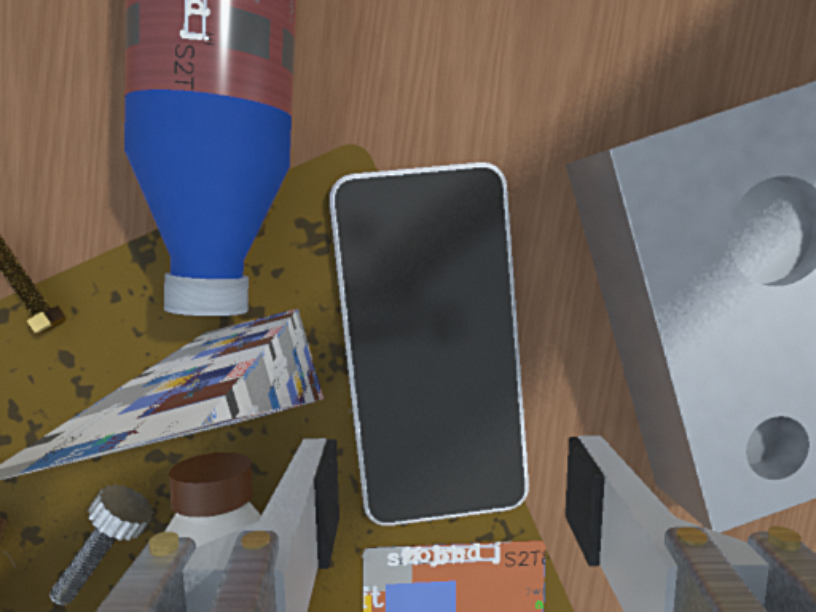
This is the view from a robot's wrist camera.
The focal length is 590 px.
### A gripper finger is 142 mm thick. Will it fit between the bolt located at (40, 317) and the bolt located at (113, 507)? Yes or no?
no

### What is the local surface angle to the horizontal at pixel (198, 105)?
6°

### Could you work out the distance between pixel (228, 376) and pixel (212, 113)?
96 mm

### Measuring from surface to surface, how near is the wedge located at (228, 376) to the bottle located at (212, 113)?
6 mm

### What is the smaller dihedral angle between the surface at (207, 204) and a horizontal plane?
27°

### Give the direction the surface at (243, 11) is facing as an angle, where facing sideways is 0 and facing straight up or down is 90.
58°

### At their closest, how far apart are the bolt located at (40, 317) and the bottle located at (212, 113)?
52 mm

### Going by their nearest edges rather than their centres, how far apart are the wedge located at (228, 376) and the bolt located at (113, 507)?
50 mm

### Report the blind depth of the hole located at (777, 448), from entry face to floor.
16 mm

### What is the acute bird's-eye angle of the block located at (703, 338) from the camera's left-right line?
72°

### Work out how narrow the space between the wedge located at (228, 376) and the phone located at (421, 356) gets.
13 mm

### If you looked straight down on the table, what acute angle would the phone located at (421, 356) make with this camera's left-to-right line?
84°

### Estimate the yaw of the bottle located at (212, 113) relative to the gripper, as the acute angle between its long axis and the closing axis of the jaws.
86°

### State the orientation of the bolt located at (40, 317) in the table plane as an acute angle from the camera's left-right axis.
60°

